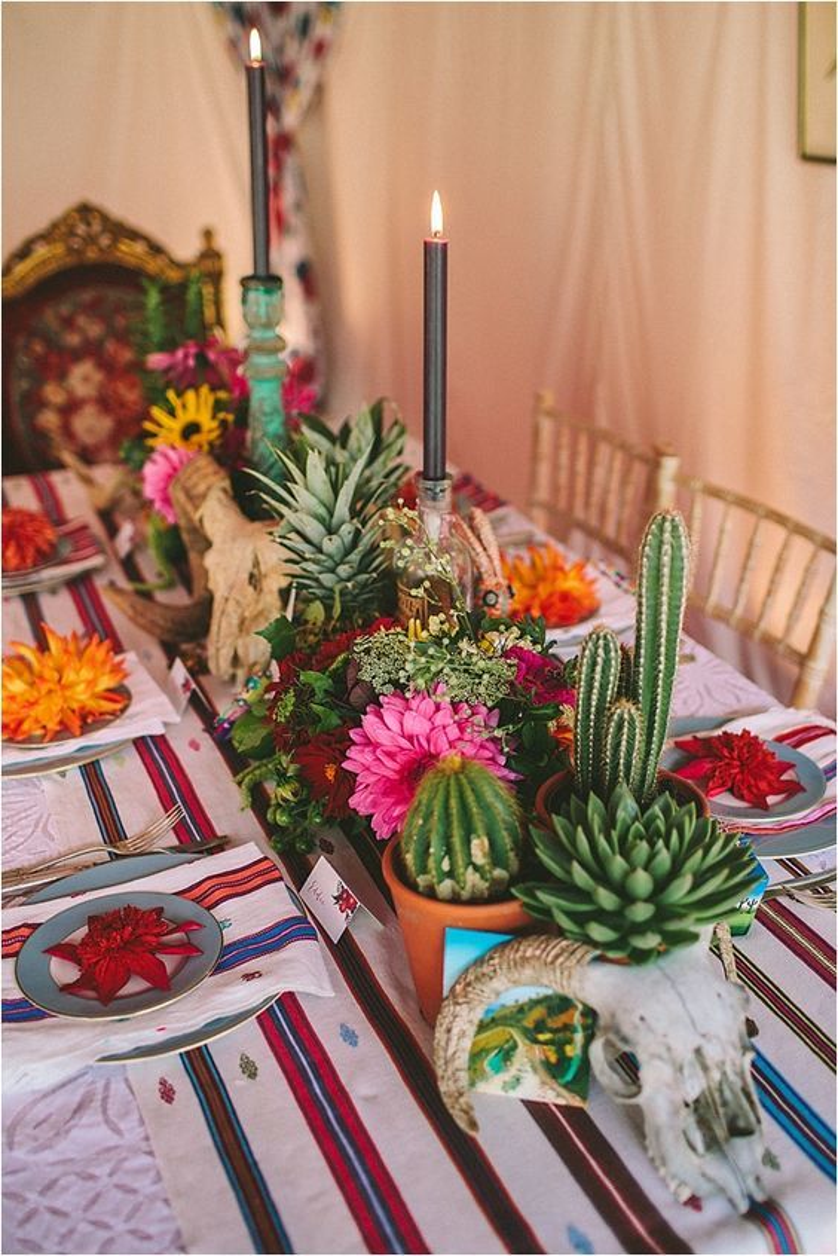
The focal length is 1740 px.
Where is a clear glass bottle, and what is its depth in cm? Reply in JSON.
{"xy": [434, 559], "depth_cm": 157.0}
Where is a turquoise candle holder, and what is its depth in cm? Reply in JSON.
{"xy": [265, 372], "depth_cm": 200.7}
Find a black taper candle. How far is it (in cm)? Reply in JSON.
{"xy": [434, 351], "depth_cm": 152.5}
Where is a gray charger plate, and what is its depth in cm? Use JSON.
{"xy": [131, 874], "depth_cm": 157.2}
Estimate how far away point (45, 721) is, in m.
1.795
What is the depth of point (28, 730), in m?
1.791
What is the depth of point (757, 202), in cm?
272.6
